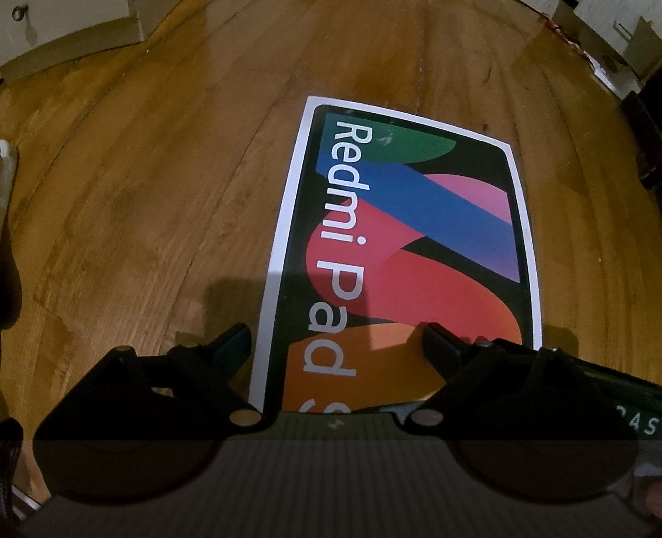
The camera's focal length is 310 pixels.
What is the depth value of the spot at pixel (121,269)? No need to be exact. 14 cm
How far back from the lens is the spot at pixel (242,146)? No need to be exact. 18 cm
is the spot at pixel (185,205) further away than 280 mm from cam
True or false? false
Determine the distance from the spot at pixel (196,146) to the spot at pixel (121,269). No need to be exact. 9 cm
